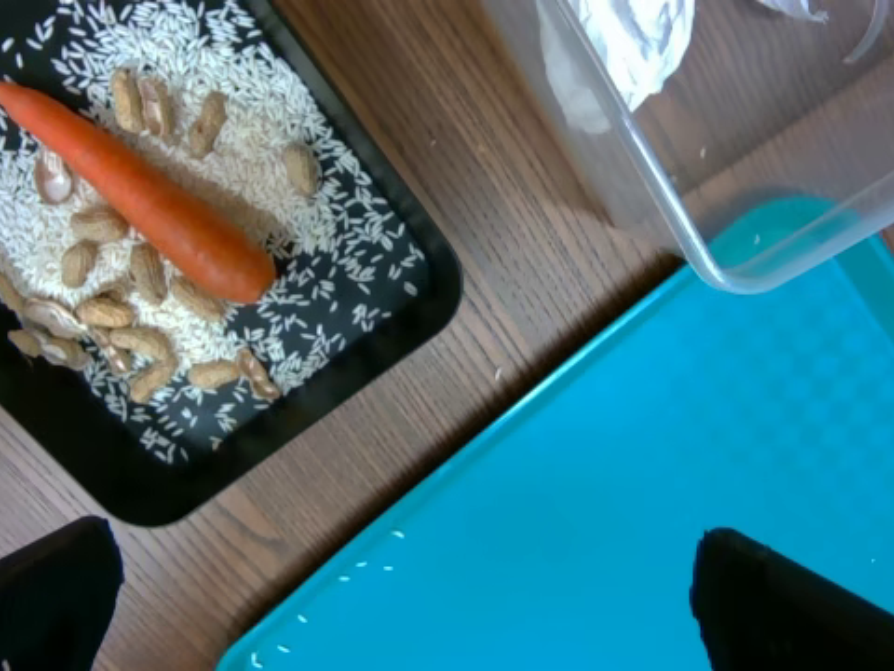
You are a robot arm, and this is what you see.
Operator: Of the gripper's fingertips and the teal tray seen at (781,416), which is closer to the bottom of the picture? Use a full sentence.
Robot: The gripper's fingertips are nearer the bottom of the picture than the teal tray seen at (781,416).
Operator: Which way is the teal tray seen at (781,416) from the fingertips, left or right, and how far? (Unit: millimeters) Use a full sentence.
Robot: Lining my fingers up with the teal tray seen at (781,416) takes a sideways move of 193mm to the right.
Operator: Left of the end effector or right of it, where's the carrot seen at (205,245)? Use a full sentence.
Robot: Measured against the claw, the carrot seen at (205,245) lies left.
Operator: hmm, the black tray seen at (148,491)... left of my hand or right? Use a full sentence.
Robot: With respect to the fingers, the black tray seen at (148,491) is located on the left.
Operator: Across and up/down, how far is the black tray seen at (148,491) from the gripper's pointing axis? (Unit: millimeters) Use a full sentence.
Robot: In gripper coordinates, pointing the fingers straight at the black tray seen at (148,491) calls for a shift of 122mm to the left and 118mm down.
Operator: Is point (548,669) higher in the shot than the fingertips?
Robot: No.
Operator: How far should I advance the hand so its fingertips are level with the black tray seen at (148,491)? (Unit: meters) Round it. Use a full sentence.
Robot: Along the gripper's pointing direction, the black tray seen at (148,491) lies ahead of the fingertips by 0.15m.
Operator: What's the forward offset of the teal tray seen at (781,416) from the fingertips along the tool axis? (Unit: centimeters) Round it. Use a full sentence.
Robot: The approach-axis offset between the TCP and the teal tray seen at (781,416) is 19cm.
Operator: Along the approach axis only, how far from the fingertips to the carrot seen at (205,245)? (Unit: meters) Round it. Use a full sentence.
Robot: The approach-axis offset between the TCP and the carrot seen at (205,245) is 0.17m.
